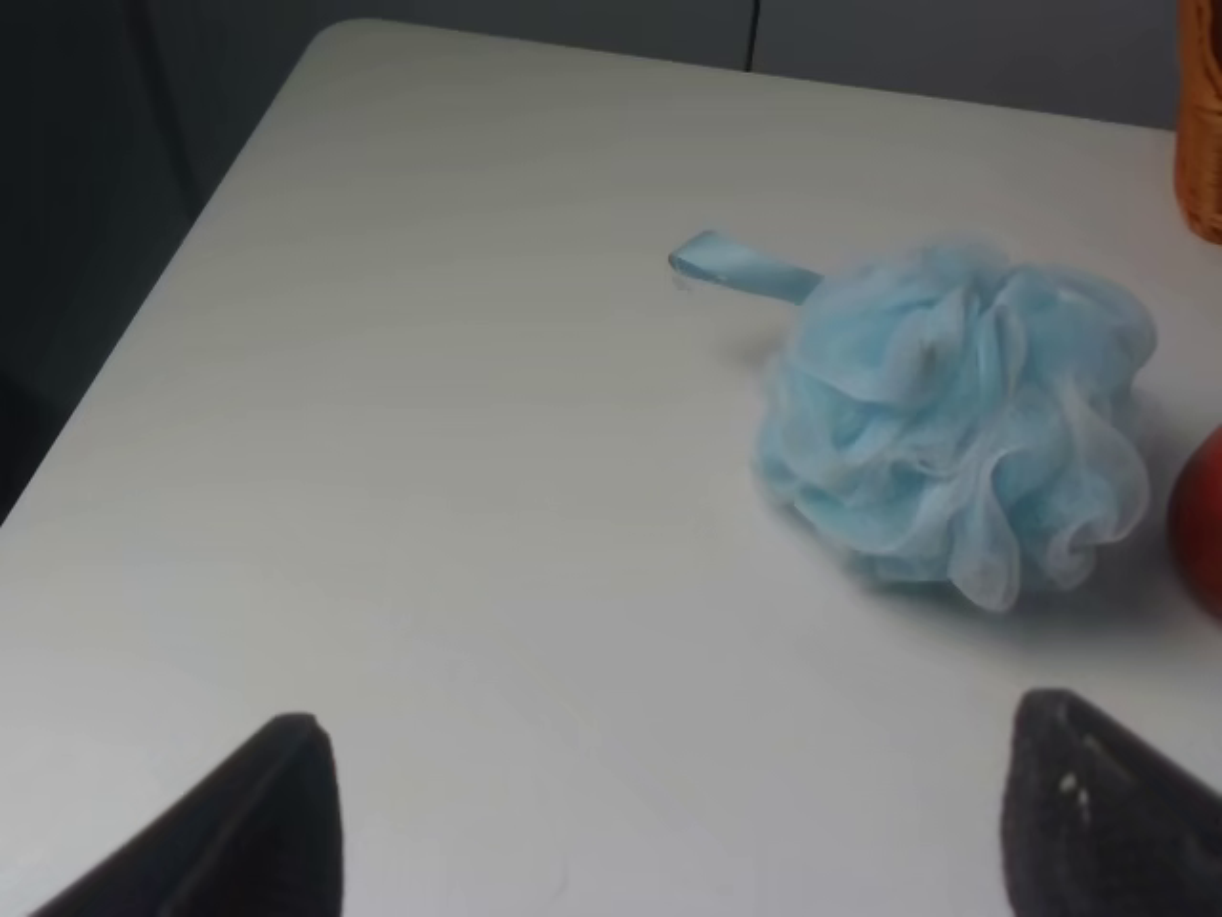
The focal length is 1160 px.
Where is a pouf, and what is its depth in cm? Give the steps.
Position in the image: (955, 423)
Edges: (900, 583), (915, 252)
Size in the image = sqrt((915 - 900)^2 + (583 - 252)^2) = 331 px
Physical size ≈ 10.7 cm
Depth = focal length * physical size / size in the image = 1160 * 10.7 / 331 = 37.5 cm
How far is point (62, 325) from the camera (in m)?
1.273
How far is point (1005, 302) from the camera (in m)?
0.354
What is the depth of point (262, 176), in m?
0.564
